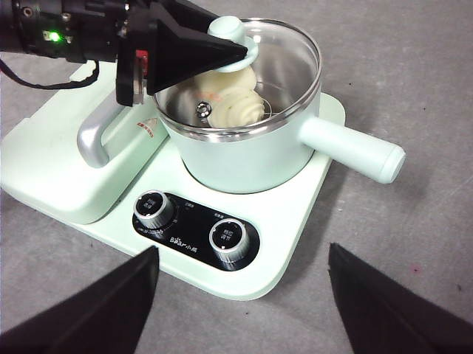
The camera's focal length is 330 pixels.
Forward distance along the gripper's pointing direction, fingertips to the steamer at (251, 158)?
0.169m or so.
Sideways, where's the steamer at (251, 158) compared to the fingertips?
Roughly 0.007m right for the steamer at (251, 158).
